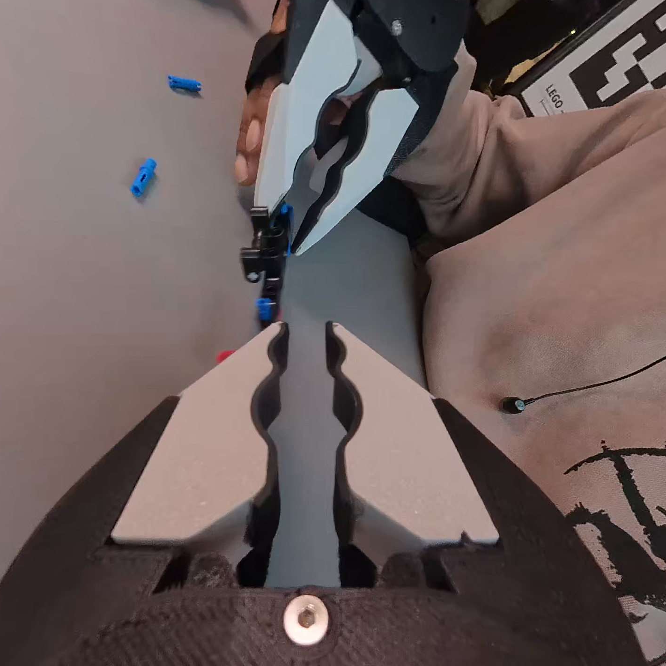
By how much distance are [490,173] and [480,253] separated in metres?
0.121

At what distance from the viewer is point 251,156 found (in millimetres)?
212

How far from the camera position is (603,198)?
31.0 centimetres

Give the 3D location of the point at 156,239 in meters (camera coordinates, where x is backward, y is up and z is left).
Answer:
(-0.171, 0.042, 0.081)

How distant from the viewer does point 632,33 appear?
67.4cm

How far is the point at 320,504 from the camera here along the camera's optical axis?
0.566ft

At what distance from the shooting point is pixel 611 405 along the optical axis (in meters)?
0.240

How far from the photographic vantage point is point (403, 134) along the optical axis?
0.218 metres

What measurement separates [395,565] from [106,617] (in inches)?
1.70

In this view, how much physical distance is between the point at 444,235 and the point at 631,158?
0.578 ft

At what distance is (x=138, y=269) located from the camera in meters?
0.157

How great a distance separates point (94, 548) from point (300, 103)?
192mm

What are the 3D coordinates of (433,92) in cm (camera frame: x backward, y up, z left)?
(-22.1, 13.0, -5.3)

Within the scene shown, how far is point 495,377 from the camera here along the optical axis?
28.3 cm

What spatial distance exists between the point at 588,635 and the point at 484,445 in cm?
3.6

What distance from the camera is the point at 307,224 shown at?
20.8 cm

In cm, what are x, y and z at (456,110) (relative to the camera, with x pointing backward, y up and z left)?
(-34.6, 18.7, -10.3)
